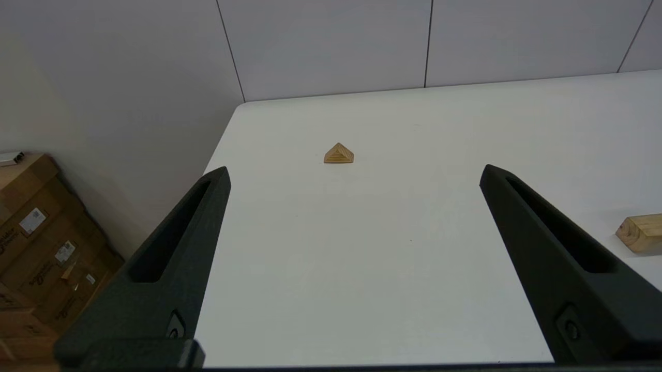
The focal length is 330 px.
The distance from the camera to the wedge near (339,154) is 54cm.
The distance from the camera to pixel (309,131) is 62cm.
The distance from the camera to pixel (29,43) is 68cm.
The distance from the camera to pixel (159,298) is 7cm.
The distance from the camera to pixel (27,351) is 100cm.
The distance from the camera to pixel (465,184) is 48cm.
